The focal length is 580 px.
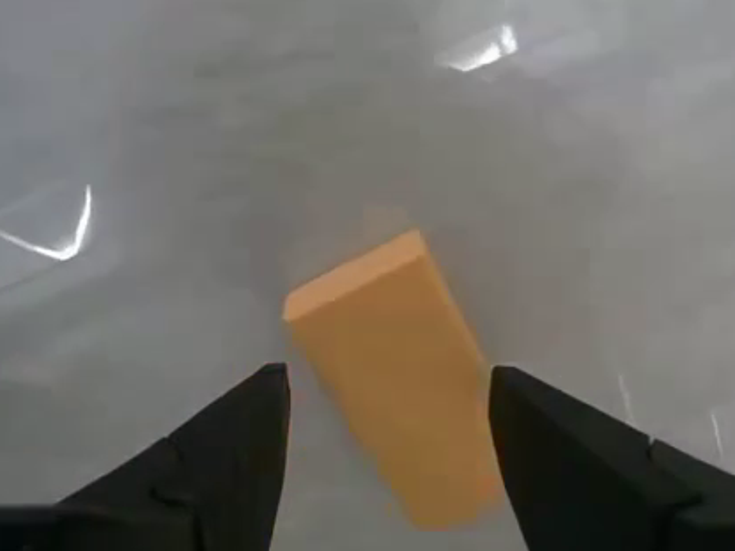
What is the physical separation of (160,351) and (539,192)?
0.093 meters

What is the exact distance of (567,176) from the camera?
12.1 cm

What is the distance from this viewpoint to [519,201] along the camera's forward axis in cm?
12.3

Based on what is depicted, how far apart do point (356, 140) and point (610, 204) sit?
0.181ft

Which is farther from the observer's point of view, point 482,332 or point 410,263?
point 482,332

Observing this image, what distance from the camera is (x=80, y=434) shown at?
143 millimetres

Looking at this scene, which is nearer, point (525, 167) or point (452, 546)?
point (525, 167)

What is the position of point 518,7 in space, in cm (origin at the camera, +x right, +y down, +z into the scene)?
(2.8, -4.9, 10.8)

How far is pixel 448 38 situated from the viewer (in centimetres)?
10.9

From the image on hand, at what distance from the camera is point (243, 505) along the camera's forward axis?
72 mm

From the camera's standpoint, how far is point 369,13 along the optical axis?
107 mm

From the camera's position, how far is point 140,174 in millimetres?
117

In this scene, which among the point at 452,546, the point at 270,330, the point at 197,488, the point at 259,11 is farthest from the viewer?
the point at 452,546

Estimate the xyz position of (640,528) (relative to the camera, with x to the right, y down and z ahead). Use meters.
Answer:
(0.030, 0.028, 0.063)

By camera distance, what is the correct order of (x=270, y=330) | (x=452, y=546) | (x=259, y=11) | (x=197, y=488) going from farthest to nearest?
(x=452, y=546) → (x=270, y=330) → (x=259, y=11) → (x=197, y=488)

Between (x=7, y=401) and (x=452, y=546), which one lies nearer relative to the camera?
(x=7, y=401)

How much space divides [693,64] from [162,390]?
13.5 centimetres

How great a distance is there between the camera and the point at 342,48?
109 mm

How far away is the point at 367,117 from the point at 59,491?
0.420 feet

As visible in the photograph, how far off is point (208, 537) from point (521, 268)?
91 millimetres

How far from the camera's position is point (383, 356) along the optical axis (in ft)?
0.371

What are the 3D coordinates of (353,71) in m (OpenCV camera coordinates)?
(-0.003, -0.039, 0.111)

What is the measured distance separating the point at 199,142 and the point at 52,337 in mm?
60
